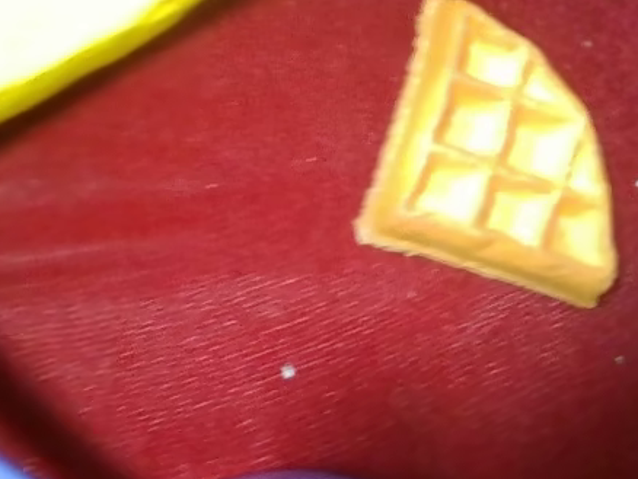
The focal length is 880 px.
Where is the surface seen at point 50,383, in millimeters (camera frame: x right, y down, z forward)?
(-88, 47, 289)

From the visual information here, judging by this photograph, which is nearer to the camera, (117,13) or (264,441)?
(117,13)

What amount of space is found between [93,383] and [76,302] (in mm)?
28

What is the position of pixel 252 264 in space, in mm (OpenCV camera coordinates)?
(-22, 8, 298)

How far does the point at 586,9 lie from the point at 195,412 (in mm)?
194

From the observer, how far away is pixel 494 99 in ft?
0.909

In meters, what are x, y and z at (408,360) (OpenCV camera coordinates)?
(0.031, 0.042, 0.302)

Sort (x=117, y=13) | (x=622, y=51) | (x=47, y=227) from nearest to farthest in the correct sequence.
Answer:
(x=117, y=13), (x=47, y=227), (x=622, y=51)

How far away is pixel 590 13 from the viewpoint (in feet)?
1.037

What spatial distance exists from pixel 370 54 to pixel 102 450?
0.529 feet

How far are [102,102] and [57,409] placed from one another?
10.3 centimetres

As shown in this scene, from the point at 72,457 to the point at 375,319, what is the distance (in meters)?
0.111

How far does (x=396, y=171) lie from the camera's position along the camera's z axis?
0.907ft

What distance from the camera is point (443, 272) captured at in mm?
305

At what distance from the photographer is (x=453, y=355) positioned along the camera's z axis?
0.304 meters

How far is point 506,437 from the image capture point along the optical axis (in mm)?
305

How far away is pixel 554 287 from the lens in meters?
0.283

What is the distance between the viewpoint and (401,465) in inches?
11.83

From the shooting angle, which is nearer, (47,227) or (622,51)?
(47,227)

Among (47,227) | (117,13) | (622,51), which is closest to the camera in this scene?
(117,13)

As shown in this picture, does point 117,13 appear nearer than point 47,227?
Yes

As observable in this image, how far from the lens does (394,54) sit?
30.8 cm

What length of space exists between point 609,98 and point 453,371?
4.35 inches
